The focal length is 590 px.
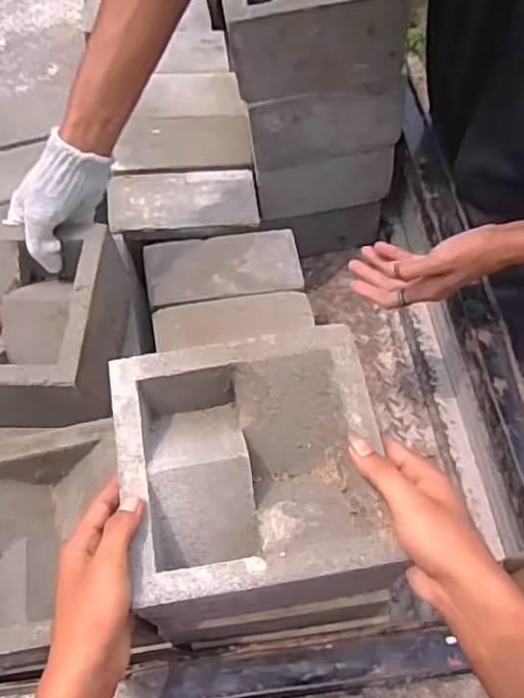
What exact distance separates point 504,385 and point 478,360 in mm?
44

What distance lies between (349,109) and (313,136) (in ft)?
0.181

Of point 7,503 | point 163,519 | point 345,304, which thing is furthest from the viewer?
point 345,304

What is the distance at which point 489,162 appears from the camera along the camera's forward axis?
2.347 ft

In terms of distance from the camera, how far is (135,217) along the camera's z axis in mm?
835

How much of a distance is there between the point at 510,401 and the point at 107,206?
1.880ft

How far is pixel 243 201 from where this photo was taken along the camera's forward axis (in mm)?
856

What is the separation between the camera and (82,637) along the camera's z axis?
0.349m

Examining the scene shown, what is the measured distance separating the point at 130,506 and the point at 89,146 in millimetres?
402

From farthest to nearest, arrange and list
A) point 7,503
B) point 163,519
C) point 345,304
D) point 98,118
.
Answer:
1. point 345,304
2. point 98,118
3. point 7,503
4. point 163,519

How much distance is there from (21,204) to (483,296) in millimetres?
529

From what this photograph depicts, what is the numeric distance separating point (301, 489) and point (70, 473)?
0.854 ft

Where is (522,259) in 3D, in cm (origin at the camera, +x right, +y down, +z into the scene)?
(25.8, -7.8, 62.4)

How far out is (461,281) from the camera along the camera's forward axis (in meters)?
0.635

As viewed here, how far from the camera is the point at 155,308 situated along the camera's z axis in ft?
2.518

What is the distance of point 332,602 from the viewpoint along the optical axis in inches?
18.03

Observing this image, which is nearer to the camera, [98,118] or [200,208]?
[98,118]

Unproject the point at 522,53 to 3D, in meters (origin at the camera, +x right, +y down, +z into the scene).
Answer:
(0.238, -0.257, 0.618)

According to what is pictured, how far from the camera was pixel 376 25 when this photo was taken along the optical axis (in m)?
0.757

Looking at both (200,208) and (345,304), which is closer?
(200,208)

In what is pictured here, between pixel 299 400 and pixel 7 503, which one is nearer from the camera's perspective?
pixel 299 400

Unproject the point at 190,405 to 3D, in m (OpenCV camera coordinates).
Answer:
(-0.063, 0.055, 0.515)

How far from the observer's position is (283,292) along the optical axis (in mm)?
781
